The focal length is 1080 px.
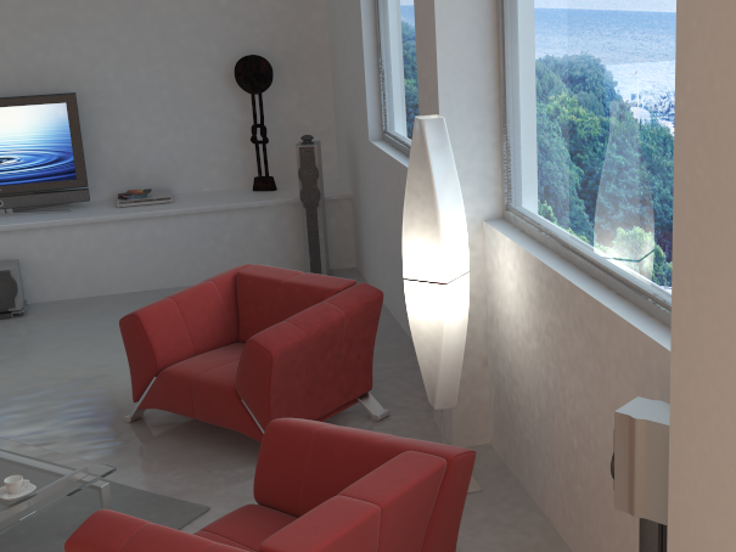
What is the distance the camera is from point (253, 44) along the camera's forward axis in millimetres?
9076

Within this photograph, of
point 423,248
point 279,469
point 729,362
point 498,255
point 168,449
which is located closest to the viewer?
point 729,362

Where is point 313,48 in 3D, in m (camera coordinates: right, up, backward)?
(-0.46, 1.93, -9.18)

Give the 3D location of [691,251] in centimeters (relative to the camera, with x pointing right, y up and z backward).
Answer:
(84, 6, -276)

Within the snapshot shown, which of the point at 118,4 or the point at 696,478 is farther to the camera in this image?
the point at 118,4

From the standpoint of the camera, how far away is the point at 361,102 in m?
8.05

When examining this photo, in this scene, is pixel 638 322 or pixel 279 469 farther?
pixel 279 469

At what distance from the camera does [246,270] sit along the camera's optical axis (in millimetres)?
6433

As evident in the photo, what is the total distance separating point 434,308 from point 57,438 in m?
2.47

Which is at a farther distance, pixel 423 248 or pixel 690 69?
pixel 423 248

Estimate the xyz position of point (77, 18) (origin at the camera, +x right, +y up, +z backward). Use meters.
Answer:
(-2.30, 2.05, -8.75)

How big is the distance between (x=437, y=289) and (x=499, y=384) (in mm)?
781

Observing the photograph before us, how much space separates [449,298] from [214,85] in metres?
4.87

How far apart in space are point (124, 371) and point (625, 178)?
13.6ft

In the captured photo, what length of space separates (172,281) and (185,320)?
281 cm

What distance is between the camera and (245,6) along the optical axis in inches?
354

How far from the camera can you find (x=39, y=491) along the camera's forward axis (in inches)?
189

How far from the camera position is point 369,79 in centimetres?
783

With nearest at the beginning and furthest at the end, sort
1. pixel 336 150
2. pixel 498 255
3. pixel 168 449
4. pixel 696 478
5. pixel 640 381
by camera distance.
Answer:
pixel 696 478, pixel 640 381, pixel 498 255, pixel 168 449, pixel 336 150

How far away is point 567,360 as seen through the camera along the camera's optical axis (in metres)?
4.34

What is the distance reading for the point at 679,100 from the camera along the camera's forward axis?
2.73m

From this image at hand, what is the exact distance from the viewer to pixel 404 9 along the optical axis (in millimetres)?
6950

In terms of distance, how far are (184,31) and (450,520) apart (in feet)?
19.8
